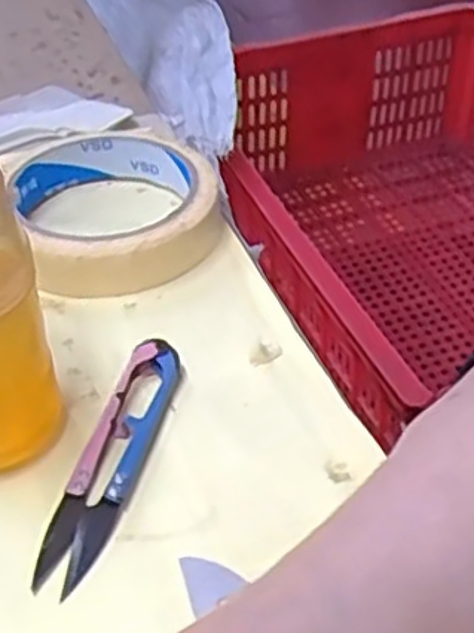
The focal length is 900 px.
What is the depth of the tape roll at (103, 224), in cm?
38.9
